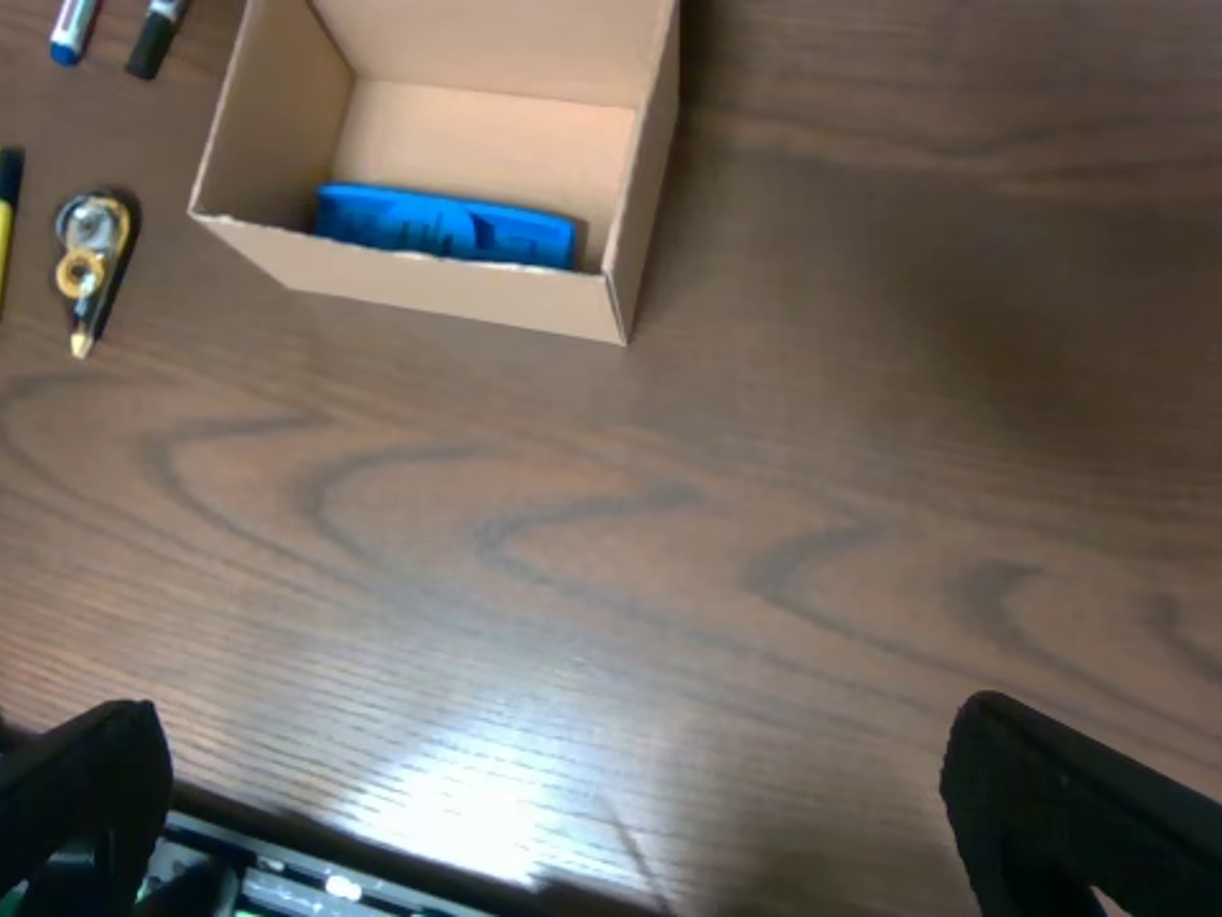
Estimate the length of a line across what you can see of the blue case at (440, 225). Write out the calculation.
True size ≈ 14.1 cm
Endpoints: (319, 209), (576, 243)
Size in pixels = √((576 − 319)² + (243 − 209)²) = 259 px
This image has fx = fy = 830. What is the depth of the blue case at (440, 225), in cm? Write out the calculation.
Depth = focal length × true size ÷ size in pixels = 830 × 14.1 ÷ 259 = 45.2 cm
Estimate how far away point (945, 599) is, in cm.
37.8
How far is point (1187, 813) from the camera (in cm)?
6.5
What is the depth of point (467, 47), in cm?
42.3
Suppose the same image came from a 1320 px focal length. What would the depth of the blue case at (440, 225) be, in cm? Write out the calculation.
Depth = focal length × true size ÷ size in pixels = 1320 × 14.1 ÷ 259 = 71.9 cm
